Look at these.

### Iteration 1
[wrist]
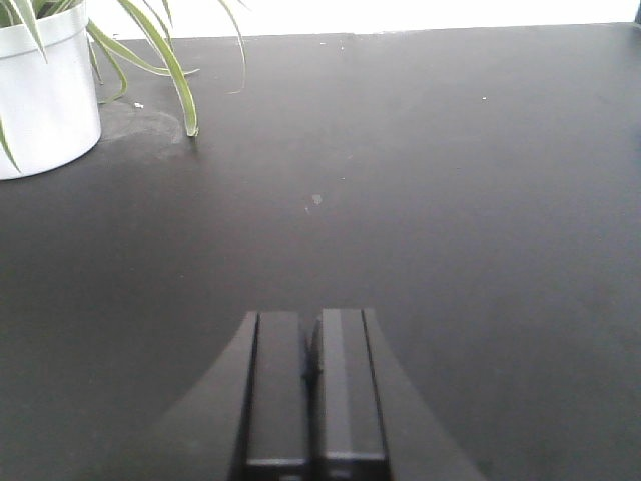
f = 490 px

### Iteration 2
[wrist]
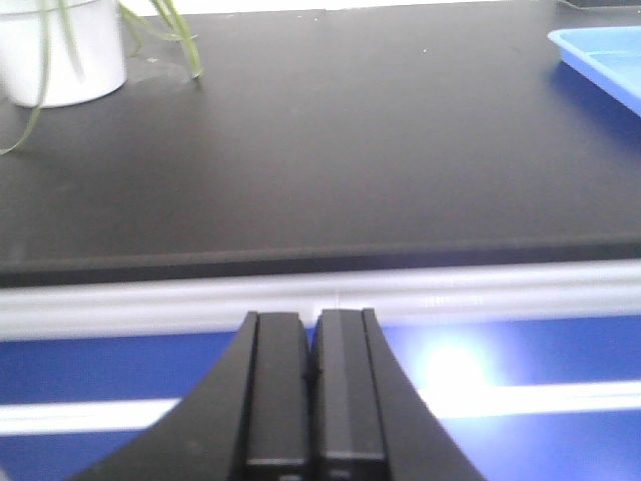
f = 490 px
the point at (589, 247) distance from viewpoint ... 34.4 centimeters.
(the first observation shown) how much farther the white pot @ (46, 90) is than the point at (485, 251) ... 7.5 centimeters.
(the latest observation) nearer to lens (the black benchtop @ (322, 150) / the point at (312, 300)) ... The point at (312, 300).
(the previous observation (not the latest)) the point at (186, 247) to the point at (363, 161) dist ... 17.9 centimeters.
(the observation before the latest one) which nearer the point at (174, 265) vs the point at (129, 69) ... The point at (174, 265).
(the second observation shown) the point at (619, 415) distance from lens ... 47.5 centimeters.
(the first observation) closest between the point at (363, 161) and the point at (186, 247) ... The point at (186, 247).
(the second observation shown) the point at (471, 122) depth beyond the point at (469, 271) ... 13.9 centimeters.
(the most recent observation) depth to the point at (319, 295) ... 37.9 centimeters.
